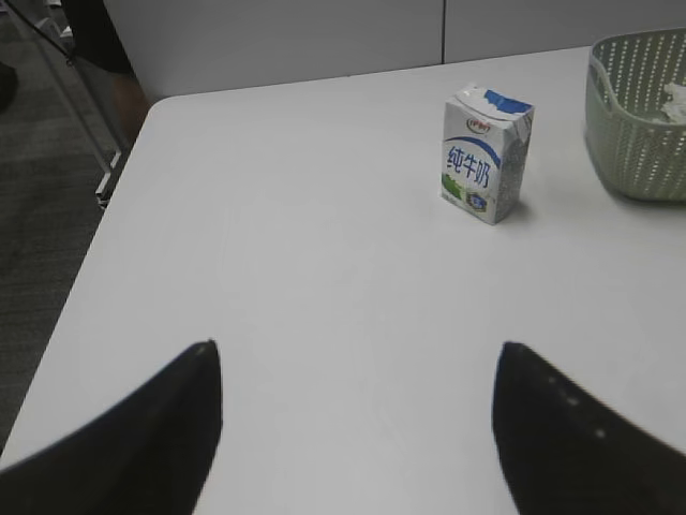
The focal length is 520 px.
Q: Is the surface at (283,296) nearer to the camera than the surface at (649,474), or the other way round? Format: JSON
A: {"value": "surface at (649,474)"}
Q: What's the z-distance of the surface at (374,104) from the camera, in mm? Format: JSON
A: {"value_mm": 640}
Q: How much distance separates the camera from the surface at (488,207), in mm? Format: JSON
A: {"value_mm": 471}
